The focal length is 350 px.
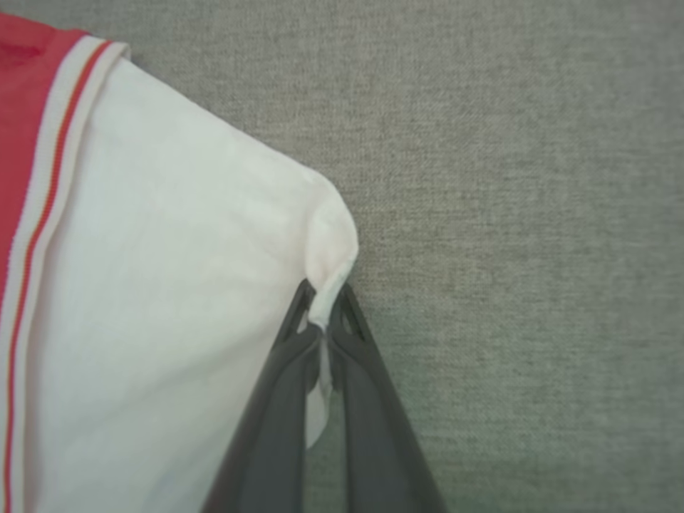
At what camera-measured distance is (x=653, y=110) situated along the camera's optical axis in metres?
0.101

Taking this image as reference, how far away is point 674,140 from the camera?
0.328 feet

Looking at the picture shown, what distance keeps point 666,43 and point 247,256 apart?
136 millimetres

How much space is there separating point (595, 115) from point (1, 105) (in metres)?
0.186

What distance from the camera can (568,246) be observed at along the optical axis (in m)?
0.098

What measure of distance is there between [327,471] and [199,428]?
0.037 m

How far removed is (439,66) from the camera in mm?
105

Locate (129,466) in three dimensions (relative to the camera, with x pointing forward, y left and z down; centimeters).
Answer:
(9.4, 6.1, 6.1)

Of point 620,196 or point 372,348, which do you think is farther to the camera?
point 620,196

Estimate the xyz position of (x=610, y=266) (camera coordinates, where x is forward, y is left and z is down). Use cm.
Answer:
(9.7, -7.1, 0.3)

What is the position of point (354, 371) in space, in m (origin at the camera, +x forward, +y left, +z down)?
(0.071, -0.002, 0.023)

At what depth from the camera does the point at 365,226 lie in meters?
0.100

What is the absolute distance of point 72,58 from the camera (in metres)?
0.102

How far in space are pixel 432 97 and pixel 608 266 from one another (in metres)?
0.066

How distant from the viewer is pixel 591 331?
0.314 ft

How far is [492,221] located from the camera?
99 mm

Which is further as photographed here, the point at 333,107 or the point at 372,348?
the point at 333,107

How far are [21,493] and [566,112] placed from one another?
0.642ft

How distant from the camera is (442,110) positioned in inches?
4.06

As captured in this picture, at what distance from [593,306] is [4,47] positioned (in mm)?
203
